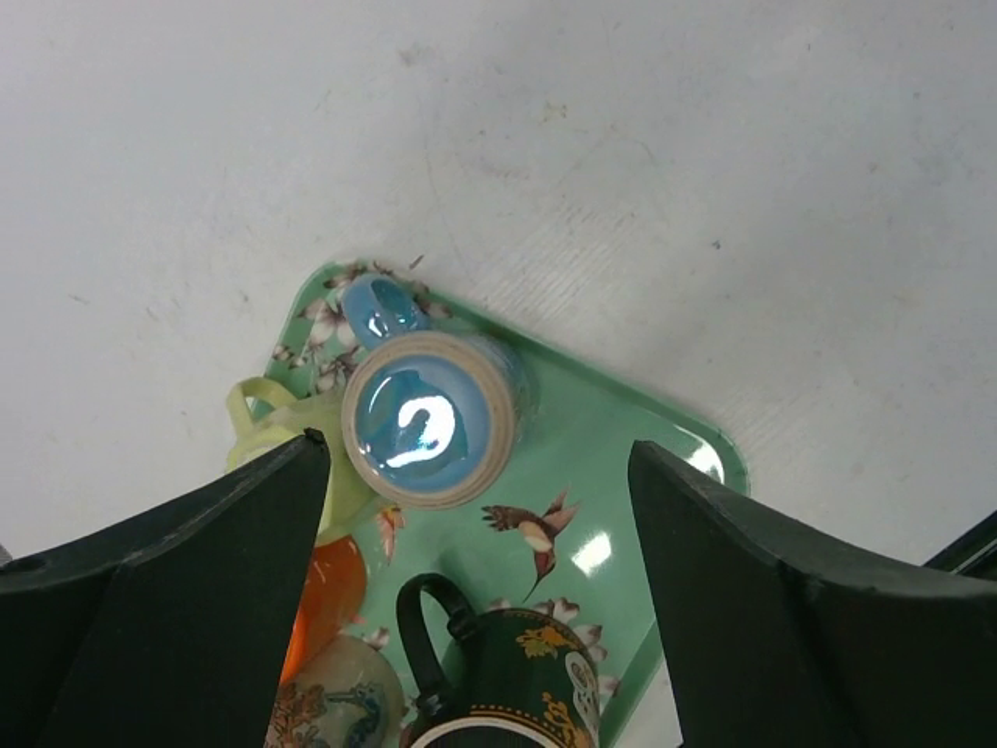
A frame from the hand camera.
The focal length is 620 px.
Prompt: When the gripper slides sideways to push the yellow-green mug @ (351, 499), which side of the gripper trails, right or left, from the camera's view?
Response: right

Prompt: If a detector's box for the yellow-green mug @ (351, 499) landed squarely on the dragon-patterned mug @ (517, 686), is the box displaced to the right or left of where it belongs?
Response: right

